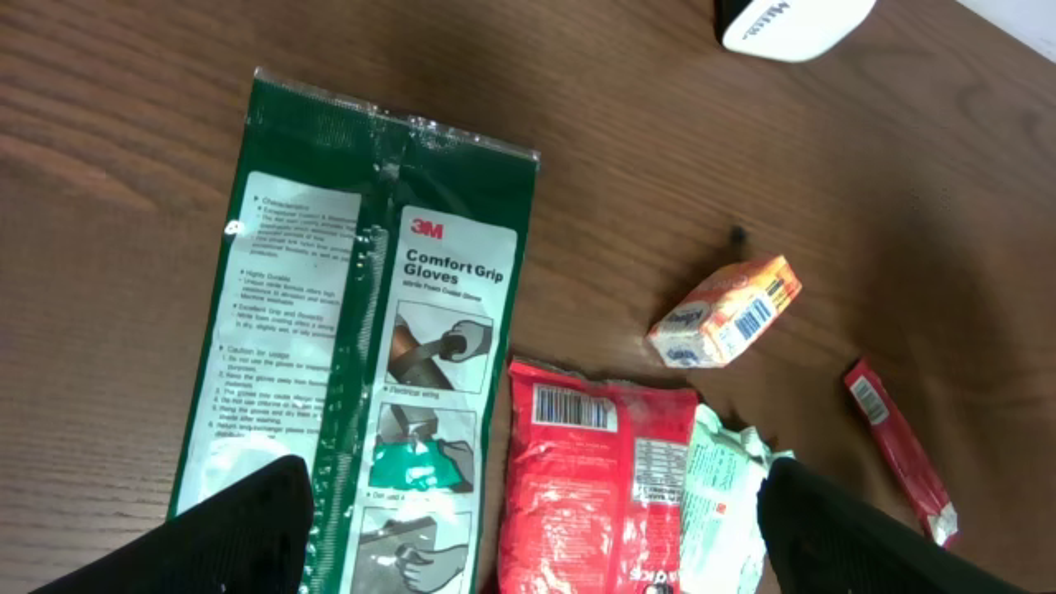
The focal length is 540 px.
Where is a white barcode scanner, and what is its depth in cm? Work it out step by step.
Location: (779, 30)
Edge pixels: (720, 31), (852, 31)
Size in pixels = 852 - 720 = 132 px
True size ≈ 8.8 cm
Depth = focal length · true size / size in pixels = 540 · 8.8 / 132 = 36.0 cm
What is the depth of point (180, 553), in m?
0.063
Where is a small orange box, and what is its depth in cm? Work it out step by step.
Location: (735, 304)
Edge pixels: (670, 365), (784, 258)
Size in pixels = √((784 - 670)² + (365 - 258)²) = 156 px
True size ≈ 8.6 cm
Depth = focal length · true size / size in pixels = 540 · 8.6 / 156 = 29.8 cm
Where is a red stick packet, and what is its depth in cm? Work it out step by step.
Location: (893, 434)
Edge pixels: (857, 366), (950, 538)
Size in pixels = √((950 - 857)² + (538 - 366)²) = 196 px
True size ≈ 14.2 cm
Depth = focal length · true size / size in pixels = 540 · 14.2 / 196 = 39.1 cm
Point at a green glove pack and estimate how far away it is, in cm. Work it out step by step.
Location: (375, 230)
Edge pixels: (210, 317), (498, 373)
Size in pixels = √((498 - 210)² + (373 - 317)²) = 293 px
True size ≈ 13.3 cm
Depth = focal length · true size / size in pixels = 540 · 13.3 / 293 = 24.5 cm
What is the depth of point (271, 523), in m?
0.082
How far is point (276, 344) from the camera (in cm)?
23.6
